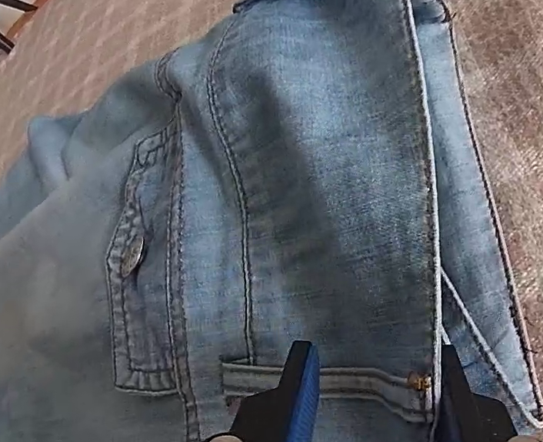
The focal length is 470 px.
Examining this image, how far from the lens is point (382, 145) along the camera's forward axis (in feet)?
0.444

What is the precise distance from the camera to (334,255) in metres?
0.135

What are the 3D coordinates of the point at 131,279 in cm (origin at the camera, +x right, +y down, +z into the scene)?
(-6.0, 2.4, 19.5)

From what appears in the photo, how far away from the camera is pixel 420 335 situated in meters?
0.112

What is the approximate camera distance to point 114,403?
0.191 meters

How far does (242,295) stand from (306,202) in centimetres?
3.7

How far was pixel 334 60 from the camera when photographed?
0.516 feet

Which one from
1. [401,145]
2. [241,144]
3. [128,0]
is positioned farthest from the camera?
[128,0]

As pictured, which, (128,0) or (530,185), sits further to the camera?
(128,0)

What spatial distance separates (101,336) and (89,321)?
0.011m

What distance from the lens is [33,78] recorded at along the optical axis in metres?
0.466

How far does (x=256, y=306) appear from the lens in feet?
0.497

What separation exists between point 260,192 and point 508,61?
0.126 metres

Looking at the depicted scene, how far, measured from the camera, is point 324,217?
0.457 feet

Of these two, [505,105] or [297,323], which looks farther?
[505,105]

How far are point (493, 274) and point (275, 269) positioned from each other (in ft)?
0.218

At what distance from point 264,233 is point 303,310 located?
3.0 centimetres

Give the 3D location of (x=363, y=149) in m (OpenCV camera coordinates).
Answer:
(0.027, -0.021, 0.139)

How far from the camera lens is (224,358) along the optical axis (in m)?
0.153

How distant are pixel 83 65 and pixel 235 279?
337mm

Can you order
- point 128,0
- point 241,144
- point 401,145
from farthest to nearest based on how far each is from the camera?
1. point 128,0
2. point 241,144
3. point 401,145

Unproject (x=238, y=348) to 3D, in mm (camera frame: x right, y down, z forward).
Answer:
(-12, 41, 151)

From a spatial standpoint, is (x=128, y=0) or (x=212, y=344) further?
(x=128, y=0)
